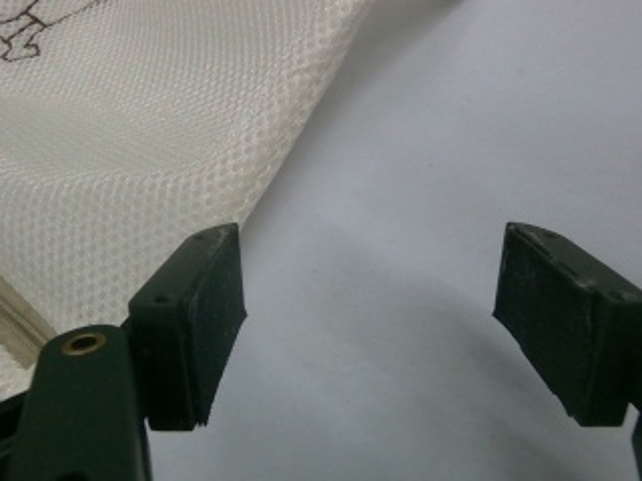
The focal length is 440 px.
- In this picture, how far from the camera is the surface at 420,221, in inches?
- About 5.8 inches.
- Tell me how far into the scene the surface at 167,247 sits, measured from the camera. I need it in inches.
- That's 5.0 inches.
- Estimate the distance between the camera and the surface at 594,327. I need it in inches.
- Approximately 2.7 inches.
- Depth reading at the surface at 328,241, in inches?
- The surface at 328,241 sits about 6.0 inches away.
